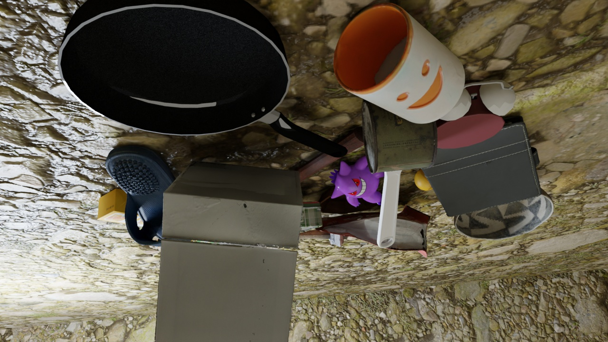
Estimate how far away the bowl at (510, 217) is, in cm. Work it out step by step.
Endpoints: (459, 232), (553, 204)
Physical span ~ 19.3 cm
Apparent span = sqrt((553 - 459)**2 + (232 - 204)**2) = 98 px
Focal length ~ 440 px
Depth = focal length * physical span / apparent span = 440 * 19.3 / 98 = 86.7 cm
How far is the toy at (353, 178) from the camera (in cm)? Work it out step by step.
Endpoints: (329, 176), (383, 176)
Physical span ~ 9.0 cm
Apparent span = 383 - 329 = 54 px
Depth = focal length * physical span / apparent span = 440 * 9.0 / 54 = 73.3 cm
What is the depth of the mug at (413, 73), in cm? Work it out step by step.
Endpoints: (349, 22), (458, 118)
Physical span ~ 13.8 cm
Apparent span = sqrt((458 - 349)**2 + (118 - 22)**2) = 145 px
Depth = focal length * physical span / apparent span = 440 * 13.8 / 145 = 41.9 cm
